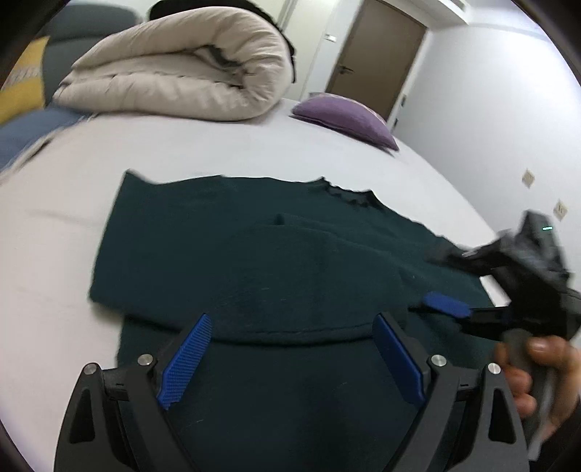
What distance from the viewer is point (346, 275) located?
201 millimetres

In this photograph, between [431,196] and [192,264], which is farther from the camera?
[431,196]

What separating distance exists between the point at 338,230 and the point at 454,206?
563 mm

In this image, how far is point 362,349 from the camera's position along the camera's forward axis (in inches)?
6.10

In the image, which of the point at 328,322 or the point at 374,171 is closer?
the point at 328,322

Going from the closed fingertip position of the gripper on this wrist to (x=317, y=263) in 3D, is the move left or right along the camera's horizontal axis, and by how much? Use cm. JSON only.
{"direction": "right", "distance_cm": 2.6}

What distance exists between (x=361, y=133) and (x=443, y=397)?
0.817 metres

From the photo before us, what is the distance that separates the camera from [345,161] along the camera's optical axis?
0.485 m

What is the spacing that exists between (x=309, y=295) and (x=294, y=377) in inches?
2.69

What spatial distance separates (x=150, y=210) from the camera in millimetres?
202

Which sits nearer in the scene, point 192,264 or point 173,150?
point 192,264

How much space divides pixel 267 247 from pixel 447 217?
1.710 ft

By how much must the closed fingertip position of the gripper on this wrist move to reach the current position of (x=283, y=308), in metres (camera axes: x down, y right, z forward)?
(0.010, -0.005, 0.035)

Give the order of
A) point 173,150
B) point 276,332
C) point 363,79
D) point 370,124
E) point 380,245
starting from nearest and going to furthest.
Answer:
1. point 276,332
2. point 380,245
3. point 173,150
4. point 370,124
5. point 363,79

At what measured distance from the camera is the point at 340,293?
0.187 metres

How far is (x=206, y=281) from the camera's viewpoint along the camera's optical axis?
0.164 meters

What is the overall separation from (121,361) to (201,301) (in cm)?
7.6

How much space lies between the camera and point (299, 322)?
6.34 inches

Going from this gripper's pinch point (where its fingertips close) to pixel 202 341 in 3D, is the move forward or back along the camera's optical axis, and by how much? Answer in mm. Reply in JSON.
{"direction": "back", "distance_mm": 33}

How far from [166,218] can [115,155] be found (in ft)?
0.788

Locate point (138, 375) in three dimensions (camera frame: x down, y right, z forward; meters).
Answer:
(0.044, -0.053, 0.055)

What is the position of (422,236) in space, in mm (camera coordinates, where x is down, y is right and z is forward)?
(-24, 225, 327)

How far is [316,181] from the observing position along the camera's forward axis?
0.343m

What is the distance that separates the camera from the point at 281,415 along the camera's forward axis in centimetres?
11.2

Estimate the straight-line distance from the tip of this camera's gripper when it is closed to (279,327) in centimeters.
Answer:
3.3

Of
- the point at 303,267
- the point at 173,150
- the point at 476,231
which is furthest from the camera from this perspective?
the point at 476,231

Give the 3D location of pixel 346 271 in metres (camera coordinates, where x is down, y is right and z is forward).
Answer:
(0.019, 0.054, 0.204)
